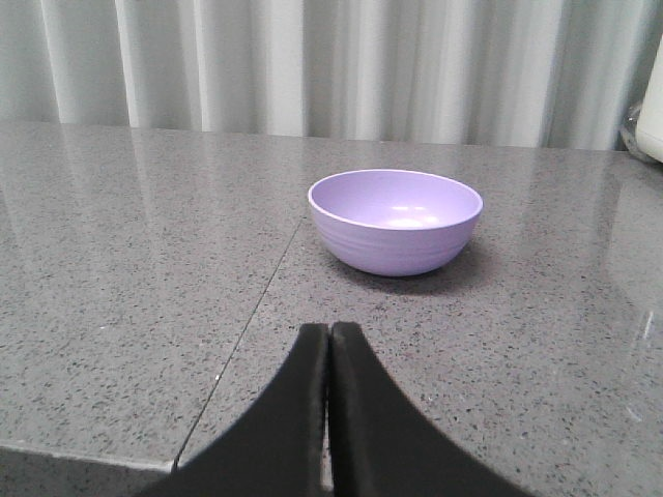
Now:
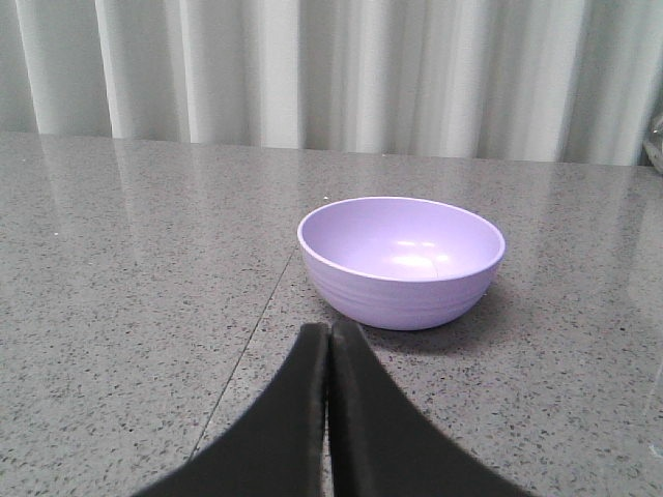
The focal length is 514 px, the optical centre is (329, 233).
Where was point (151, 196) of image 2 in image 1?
[171, 175]
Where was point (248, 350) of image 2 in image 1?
[267, 292]
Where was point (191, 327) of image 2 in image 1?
[217, 276]
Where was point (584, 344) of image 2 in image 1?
[550, 287]
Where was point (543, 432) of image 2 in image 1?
[509, 347]
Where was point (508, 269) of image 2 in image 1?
[489, 233]
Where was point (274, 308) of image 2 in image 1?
[287, 262]
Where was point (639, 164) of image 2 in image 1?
[615, 149]
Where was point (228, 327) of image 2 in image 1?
[250, 275]
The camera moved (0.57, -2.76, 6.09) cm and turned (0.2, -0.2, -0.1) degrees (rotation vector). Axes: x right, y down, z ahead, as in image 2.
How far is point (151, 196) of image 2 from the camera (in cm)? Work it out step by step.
Same point in image 1: (171, 175)
Lens distortion: small
Without the rotation = (171, 175) rotated by (-0.2, 0.2, 0.1) degrees = (173, 177)
Parallax in x = 173 - 151 = 22 px
Pixels from centre = 173 - 329 = -156 px
Depth = (focal length * move right - pixels from centre * move ahead) / parallax = (514 * 0.57 - (-156) * 6.09) / 22 = (292.98 - (-950.04)) / 22 = 1243.02 / 22 = 56.5 cm
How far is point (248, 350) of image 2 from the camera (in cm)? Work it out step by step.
Same point in image 1: (267, 292)
Lens distortion: small
Without the rotation = (267, 292) rotated by (-0.2, 0.2, 0.1) degrees = (269, 294)
Parallax in y = 294 - 350 = -56 px
Pixels from centre = 294 - 233 = 61 px
Depth = (focal length * move down - pixels from centre * move ahead) / parallax = (514 * (-2.76) - 61 * 6.09) / (-56) = (-1418.64 - 371.49) / (-56) = -1790.13 / (-56) = 32.0 cm
